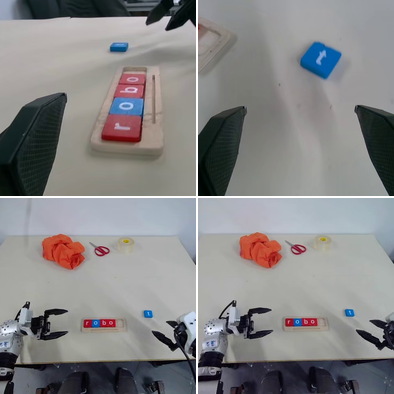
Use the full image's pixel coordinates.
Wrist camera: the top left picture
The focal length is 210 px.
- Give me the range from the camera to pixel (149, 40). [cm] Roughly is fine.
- 43 centimetres
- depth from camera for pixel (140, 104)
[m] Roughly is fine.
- 0.20 metres
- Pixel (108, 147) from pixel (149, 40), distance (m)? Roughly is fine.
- 0.33 metres
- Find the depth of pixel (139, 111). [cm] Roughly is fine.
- 19 centimetres
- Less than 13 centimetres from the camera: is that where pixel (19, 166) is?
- yes
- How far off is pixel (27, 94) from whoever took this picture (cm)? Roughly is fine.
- 27 centimetres
